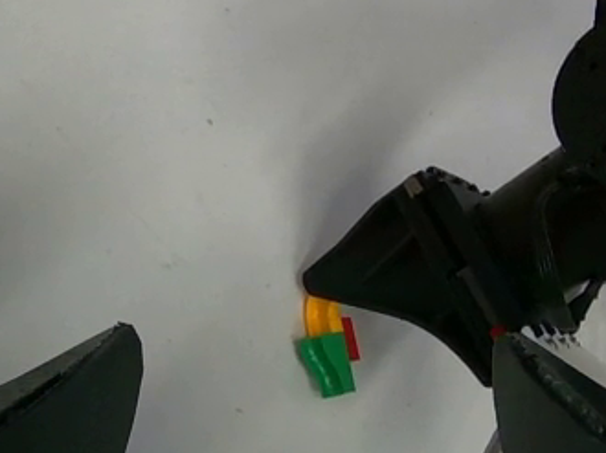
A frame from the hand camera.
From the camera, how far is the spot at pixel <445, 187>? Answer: about 12.2 inches
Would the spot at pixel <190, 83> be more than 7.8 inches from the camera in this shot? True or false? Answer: true
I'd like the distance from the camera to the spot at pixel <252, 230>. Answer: about 14.5 inches
